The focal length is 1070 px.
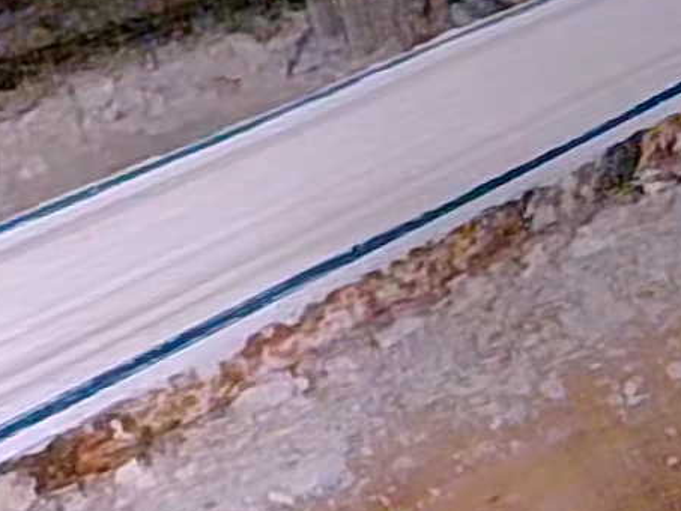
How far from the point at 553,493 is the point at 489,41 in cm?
38.5

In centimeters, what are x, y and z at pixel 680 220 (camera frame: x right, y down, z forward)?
(23.6, -2.5, 72.4)

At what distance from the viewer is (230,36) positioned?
2.736 meters

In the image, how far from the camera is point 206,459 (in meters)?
0.608

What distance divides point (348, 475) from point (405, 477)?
1.23 inches

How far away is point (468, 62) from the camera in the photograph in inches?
32.18

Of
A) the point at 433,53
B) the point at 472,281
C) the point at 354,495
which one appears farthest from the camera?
the point at 433,53

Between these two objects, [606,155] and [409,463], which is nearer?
[409,463]

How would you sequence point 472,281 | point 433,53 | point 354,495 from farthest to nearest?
1. point 433,53
2. point 472,281
3. point 354,495

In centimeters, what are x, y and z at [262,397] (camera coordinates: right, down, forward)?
(-4.4, 8.3, 63.4)

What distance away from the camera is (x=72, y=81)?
8.669 ft

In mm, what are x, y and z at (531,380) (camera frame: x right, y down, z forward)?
(113, 75, 625)

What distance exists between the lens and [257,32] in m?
2.738

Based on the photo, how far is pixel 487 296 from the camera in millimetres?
684

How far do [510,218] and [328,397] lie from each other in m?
0.173

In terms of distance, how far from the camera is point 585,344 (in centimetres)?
64.1

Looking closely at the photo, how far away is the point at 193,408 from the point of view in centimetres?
62.7

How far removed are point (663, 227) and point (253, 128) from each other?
29.6 centimetres

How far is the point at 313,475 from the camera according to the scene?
0.590m

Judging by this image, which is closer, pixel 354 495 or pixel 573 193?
pixel 354 495

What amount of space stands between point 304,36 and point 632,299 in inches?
85.53

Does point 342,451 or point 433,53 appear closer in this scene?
point 342,451

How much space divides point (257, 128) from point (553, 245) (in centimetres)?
22.4
